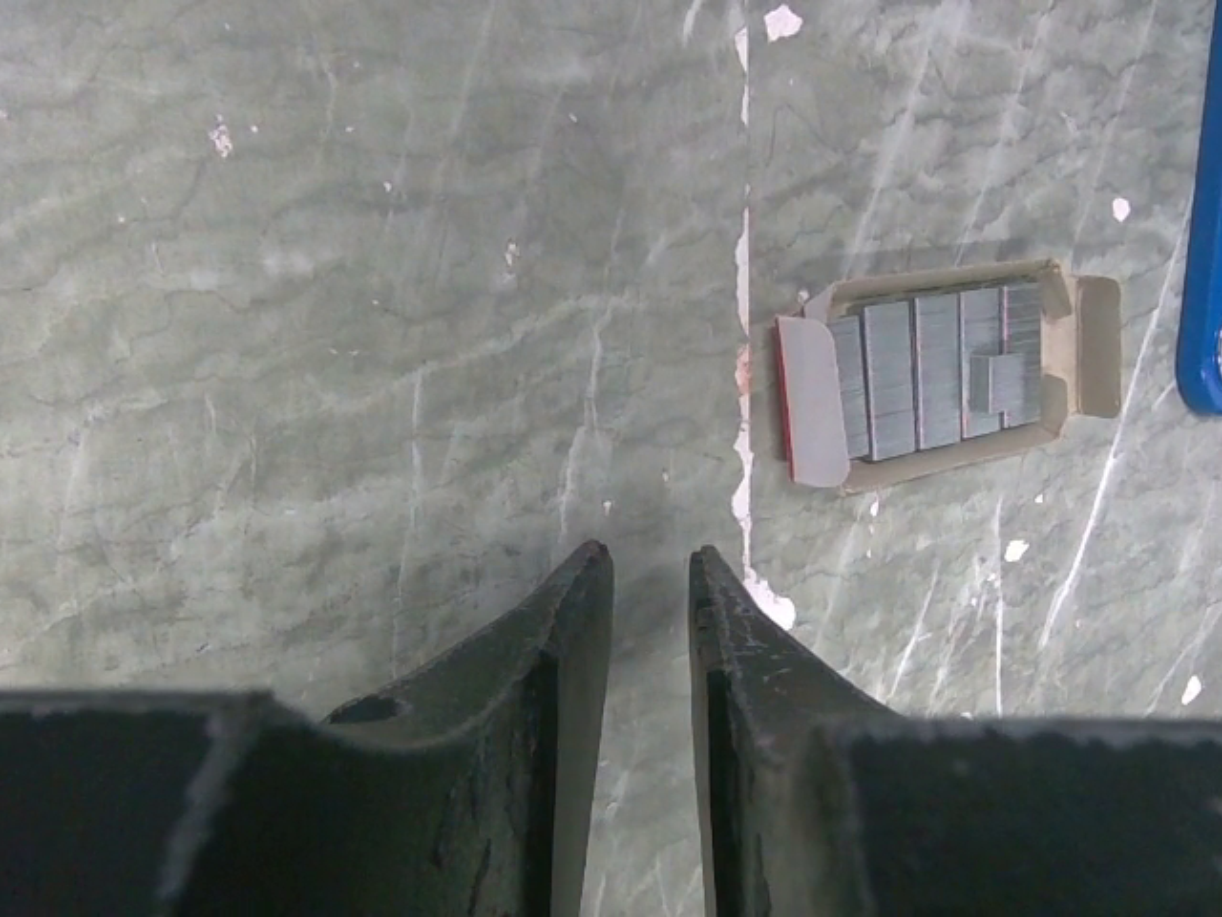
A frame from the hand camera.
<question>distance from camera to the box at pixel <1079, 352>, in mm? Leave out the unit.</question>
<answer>203</answer>
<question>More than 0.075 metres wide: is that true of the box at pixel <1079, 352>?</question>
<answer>No.</answer>
